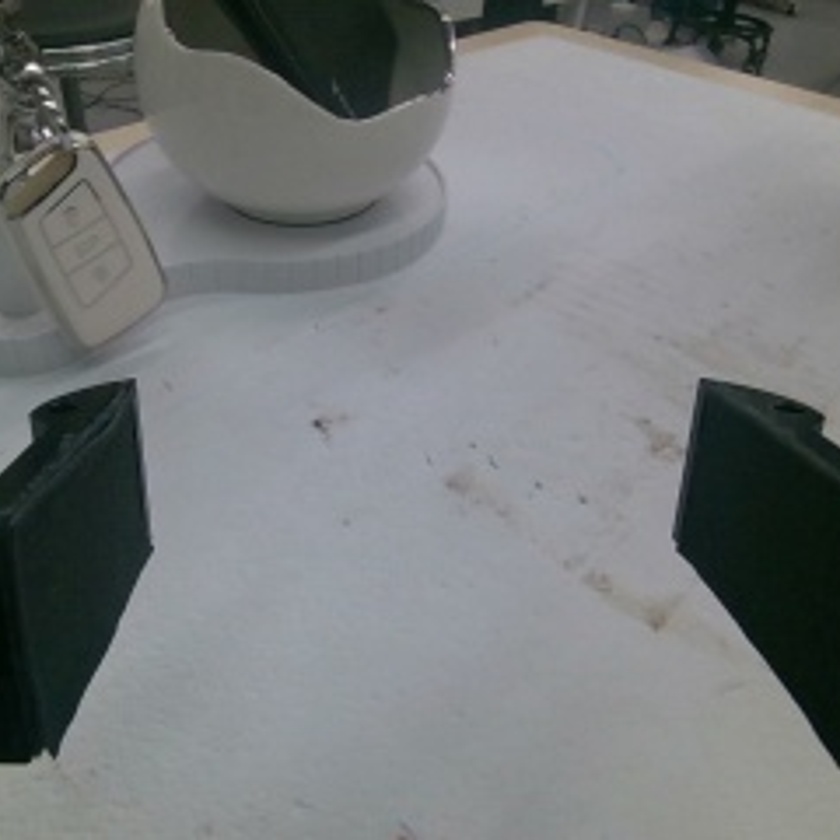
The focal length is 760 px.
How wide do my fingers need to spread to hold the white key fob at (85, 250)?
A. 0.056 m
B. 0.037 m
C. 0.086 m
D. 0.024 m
B
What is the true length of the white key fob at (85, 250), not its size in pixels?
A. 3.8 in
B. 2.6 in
B
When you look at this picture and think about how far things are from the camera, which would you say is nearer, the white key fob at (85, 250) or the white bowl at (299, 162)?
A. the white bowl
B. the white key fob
B
